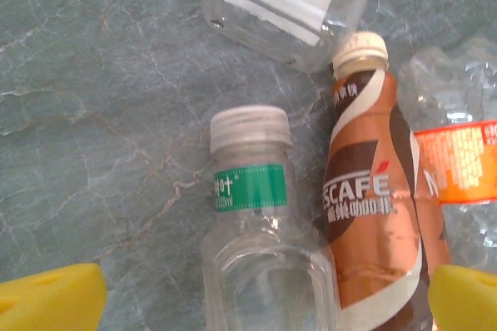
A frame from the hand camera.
Prompt: Would the brown coffee bottle near (x=375, y=233) be cut away before the middle if you cropped the photo bit by bit from its left side?
Response: no

Prompt: To make the centring error on the brown coffee bottle near (x=375, y=233) worse, should the camera be rotated right or left?
Response: left

